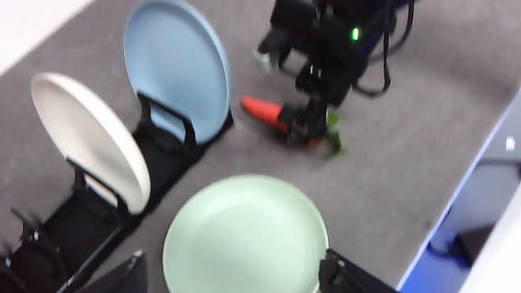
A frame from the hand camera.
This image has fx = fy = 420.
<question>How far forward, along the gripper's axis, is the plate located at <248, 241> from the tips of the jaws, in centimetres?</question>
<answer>34.8</answer>
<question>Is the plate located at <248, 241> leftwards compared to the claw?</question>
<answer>nope</answer>
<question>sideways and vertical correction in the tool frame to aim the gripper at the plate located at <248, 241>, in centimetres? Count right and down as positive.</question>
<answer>[1.6, 18.4]</answer>
